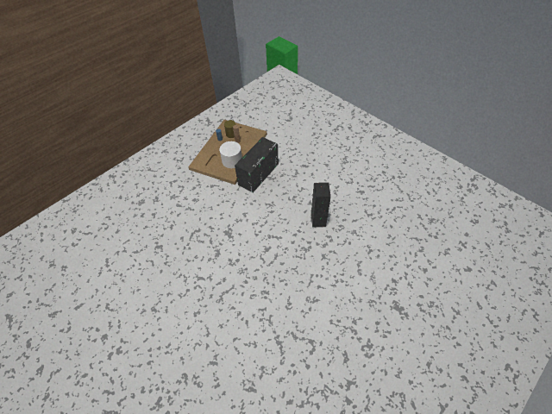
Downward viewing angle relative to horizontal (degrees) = 54
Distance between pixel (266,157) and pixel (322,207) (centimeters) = 16.1
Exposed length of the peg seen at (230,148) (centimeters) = 3.6
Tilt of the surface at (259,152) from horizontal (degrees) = 0
